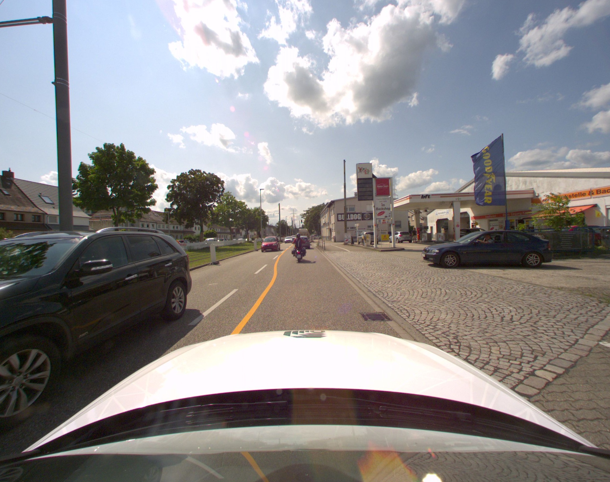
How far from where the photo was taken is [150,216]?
191 ft

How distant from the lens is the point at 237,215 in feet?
179

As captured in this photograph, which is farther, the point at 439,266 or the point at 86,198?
the point at 86,198

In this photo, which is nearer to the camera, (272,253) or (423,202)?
(272,253)

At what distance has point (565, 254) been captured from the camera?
12626 mm

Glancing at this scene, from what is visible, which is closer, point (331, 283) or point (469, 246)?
point (331, 283)

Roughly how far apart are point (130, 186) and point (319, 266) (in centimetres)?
1724

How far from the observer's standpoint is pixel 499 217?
29.3 meters

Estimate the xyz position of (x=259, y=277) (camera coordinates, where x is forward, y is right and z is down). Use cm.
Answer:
(942, -170, 133)

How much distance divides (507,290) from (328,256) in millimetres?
12493

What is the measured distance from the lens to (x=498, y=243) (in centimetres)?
956

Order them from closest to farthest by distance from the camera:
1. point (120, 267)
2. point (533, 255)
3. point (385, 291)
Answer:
point (120, 267), point (385, 291), point (533, 255)

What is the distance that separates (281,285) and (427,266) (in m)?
6.29

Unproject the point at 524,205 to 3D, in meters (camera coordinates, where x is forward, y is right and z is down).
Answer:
(26.16, 22.20, -3.59)

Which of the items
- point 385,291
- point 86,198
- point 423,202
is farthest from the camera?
point 423,202

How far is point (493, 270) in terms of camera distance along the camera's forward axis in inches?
351

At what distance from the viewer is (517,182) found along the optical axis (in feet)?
87.8

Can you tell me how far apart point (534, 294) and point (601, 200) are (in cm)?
2261

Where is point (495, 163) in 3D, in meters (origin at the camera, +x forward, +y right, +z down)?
(12.92, 9.60, -3.87)

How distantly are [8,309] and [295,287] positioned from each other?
6.15m

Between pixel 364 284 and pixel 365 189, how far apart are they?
1586 centimetres

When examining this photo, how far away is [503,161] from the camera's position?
12.7 metres

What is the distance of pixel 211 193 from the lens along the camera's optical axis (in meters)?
38.1
